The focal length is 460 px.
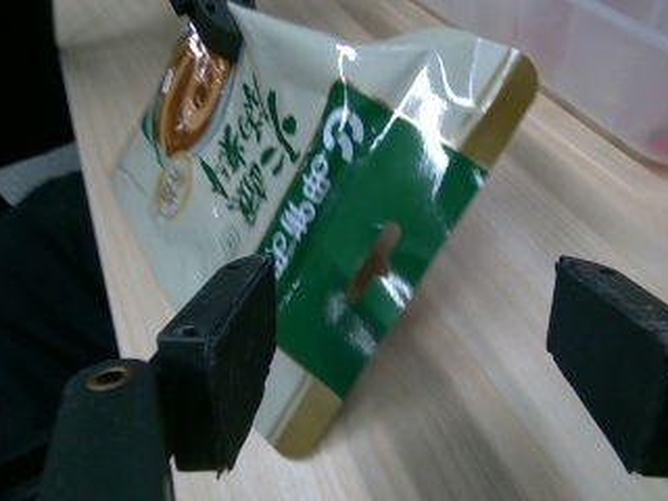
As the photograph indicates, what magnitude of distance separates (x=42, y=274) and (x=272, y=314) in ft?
0.85

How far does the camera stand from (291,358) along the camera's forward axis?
128 mm

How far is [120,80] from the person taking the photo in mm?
288

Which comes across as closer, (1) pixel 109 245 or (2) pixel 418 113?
(2) pixel 418 113

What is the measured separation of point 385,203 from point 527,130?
0.298ft

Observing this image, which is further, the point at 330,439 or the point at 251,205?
the point at 251,205

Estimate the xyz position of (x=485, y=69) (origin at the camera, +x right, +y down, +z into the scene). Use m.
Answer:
(0.036, -0.043, 0.106)

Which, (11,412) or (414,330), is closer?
(414,330)

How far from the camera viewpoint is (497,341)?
0.13 meters

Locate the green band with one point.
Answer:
[376,220]

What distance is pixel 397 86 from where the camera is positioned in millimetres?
113

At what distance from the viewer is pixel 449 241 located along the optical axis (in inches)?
6.13

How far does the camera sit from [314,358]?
0.12 meters

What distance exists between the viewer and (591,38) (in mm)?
129

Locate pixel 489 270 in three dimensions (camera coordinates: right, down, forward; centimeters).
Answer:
(5.1, 0.7, 14.6)

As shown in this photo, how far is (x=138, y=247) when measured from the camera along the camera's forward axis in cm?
20.3

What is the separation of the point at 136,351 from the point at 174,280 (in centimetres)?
2.9

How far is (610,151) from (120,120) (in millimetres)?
247
